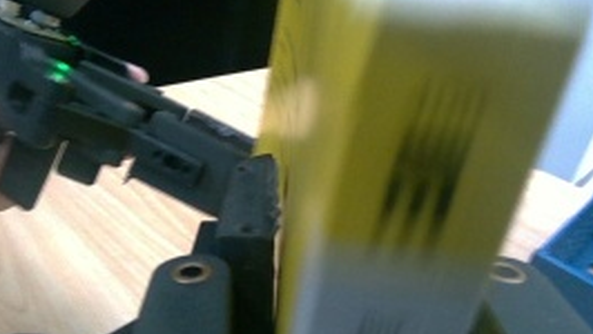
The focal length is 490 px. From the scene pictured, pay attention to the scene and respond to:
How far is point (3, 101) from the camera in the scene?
13.8 cm

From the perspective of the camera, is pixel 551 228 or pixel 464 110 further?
pixel 551 228

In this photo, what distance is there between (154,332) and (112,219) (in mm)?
325

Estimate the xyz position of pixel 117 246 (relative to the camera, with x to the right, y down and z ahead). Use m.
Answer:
(-0.125, 0.055, 0.332)

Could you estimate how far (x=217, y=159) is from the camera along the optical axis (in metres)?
0.16

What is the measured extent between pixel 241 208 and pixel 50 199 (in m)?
0.34

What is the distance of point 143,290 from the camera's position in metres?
0.30

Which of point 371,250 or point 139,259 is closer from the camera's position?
point 371,250

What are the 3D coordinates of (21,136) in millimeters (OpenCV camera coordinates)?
(-81, -9, 138)

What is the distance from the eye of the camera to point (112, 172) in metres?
0.41

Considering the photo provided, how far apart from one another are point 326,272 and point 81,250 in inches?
12.44

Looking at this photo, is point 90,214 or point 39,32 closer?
point 39,32

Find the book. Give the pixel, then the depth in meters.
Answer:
[386, 156], 0.043 meters

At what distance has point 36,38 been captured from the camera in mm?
166

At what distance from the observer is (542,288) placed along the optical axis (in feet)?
0.23

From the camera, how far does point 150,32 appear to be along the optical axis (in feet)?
4.53

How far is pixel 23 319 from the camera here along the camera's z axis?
10.49 inches

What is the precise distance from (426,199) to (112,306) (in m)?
0.28
